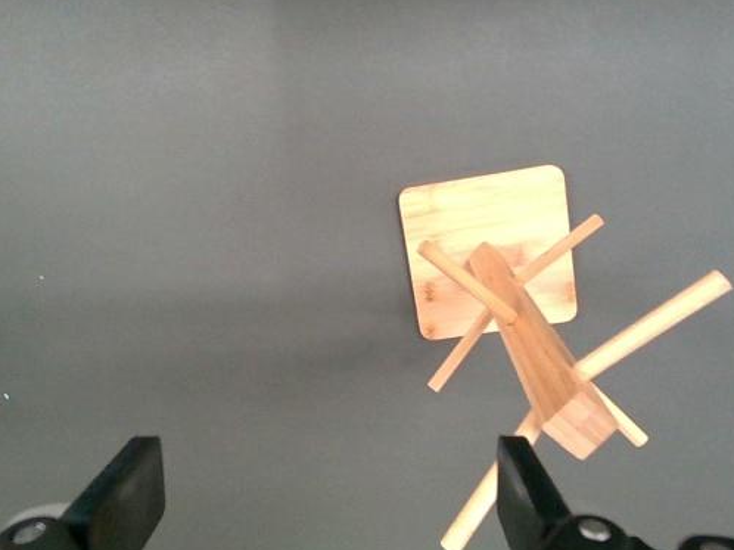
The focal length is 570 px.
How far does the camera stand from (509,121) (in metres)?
0.553

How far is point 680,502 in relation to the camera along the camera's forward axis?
25.27 inches

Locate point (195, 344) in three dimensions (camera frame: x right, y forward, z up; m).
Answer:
(-0.190, 0.630, -0.076)

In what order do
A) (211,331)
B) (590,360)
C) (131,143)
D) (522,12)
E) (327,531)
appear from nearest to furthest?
(590,360)
(522,12)
(131,143)
(211,331)
(327,531)

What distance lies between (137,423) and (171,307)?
0.494 ft

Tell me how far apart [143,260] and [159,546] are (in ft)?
1.171

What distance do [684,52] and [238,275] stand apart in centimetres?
48.9

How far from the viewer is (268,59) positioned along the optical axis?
551 mm

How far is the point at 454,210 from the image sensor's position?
1.851 ft

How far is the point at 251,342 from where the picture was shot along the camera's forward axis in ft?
2.052

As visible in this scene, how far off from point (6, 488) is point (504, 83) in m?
0.740

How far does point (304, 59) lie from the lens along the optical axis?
0.549 m

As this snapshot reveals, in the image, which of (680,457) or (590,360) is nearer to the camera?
(590,360)

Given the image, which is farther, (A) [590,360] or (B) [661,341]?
(B) [661,341]

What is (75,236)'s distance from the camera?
1.994ft

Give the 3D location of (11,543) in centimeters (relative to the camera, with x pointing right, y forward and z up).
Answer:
(-6.5, 10.3, -4.9)

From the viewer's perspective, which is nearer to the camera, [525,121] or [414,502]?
[525,121]

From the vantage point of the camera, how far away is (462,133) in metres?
0.558

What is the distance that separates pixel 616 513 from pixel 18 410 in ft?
2.293

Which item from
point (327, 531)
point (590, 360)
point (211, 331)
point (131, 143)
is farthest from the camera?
point (327, 531)

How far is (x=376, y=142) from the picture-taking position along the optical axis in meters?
0.565

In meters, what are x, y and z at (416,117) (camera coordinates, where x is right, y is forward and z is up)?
(0.048, 0.556, 0.155)

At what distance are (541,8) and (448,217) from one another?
21.4cm
